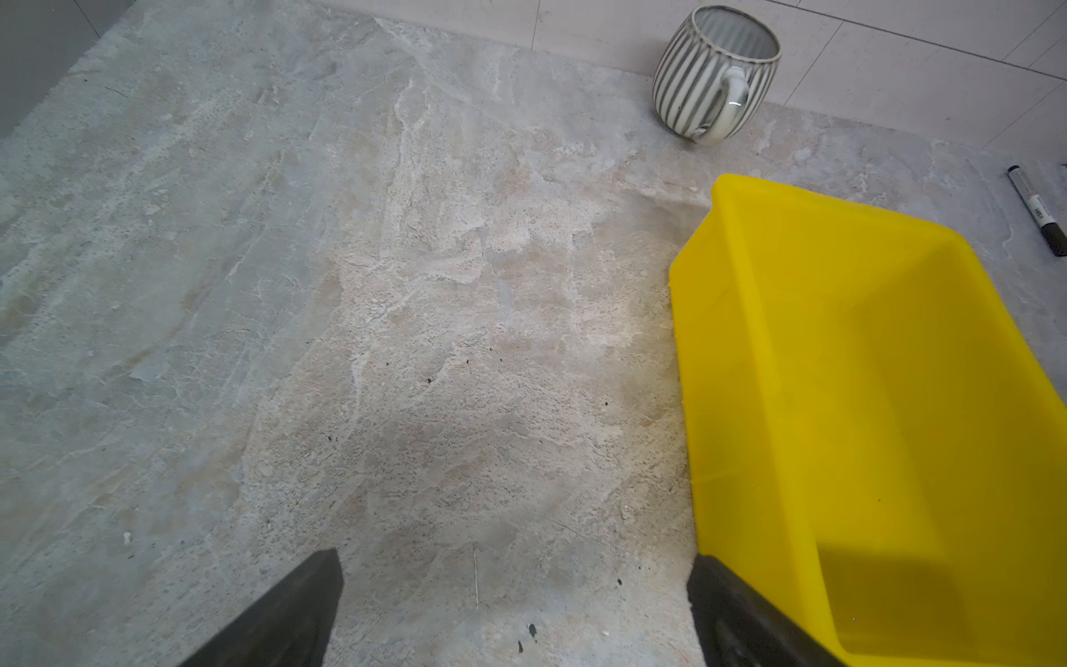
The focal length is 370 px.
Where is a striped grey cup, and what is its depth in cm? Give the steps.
Location: (717, 70)
Endpoints: (665, 50), (762, 100)
Apparent size = sqrt((762 - 665)^2 + (100 - 50)^2) = 109 px
Real size: about 9.2 cm
Depth = focal length * real size / apparent size = 370 * 9.2 / 109 = 31.2 cm
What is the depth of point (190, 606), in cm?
15.3
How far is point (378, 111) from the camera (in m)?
0.303
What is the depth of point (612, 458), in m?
0.210
